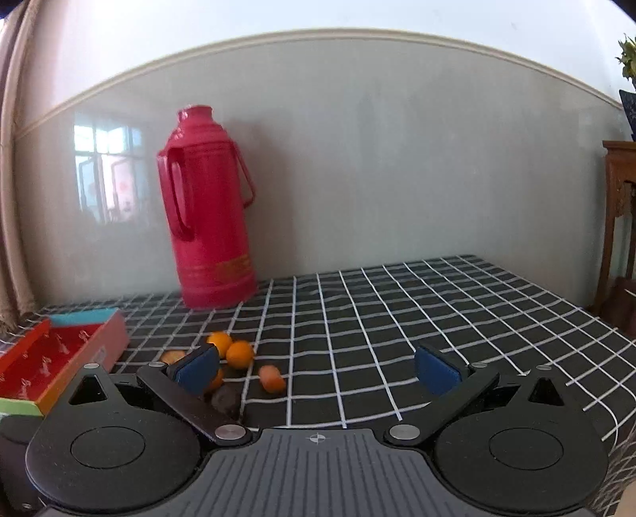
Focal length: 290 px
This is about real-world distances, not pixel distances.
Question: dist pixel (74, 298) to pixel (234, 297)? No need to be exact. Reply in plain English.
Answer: Measured in 3D, the distance from pixel (74, 298) to pixel (234, 297) is 53 centimeters.

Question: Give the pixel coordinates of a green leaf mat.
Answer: There isn't a green leaf mat in this view.

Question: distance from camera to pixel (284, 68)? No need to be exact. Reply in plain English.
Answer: As far as I can tell, pixel (284, 68) is 52 centimeters from the camera.

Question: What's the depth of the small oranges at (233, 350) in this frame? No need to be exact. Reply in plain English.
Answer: Looking through the camera, the small oranges at (233, 350) are about 31 centimeters away.

